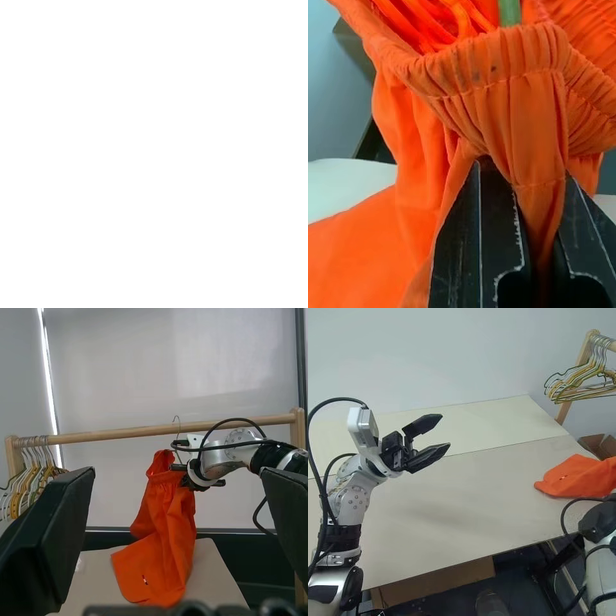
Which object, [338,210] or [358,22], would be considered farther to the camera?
[338,210]

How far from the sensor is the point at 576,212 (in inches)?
2.55

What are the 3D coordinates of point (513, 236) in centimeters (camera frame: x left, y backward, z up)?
(-0.8, -6.2, -1.3)

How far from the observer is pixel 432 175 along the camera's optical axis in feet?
0.399

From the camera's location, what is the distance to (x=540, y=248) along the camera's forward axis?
0.215ft

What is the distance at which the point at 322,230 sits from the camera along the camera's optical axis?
292 millimetres

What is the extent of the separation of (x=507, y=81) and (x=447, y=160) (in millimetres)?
54

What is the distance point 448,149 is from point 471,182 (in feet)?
0.117

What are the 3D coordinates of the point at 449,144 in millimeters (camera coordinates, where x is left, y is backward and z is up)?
(3, -103, 3)

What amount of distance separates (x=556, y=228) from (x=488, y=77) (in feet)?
0.088

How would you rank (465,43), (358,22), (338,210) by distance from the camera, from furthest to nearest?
(338,210) → (358,22) → (465,43)

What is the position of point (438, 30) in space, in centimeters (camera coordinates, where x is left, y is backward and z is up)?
(0.6, -10.8, 3.4)

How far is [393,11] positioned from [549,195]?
0.072 meters

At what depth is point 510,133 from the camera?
0.214 ft

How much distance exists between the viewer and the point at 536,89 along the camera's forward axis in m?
0.062

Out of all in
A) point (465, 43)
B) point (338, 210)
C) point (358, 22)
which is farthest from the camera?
point (338, 210)

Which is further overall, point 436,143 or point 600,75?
point 436,143

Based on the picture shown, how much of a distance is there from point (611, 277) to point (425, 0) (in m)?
0.088

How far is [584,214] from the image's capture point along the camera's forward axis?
0.065 m

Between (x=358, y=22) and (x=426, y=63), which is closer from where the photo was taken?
(x=426, y=63)

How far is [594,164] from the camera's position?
0.096m

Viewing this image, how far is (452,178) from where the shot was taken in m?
0.097

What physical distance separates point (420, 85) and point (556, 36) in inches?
0.95
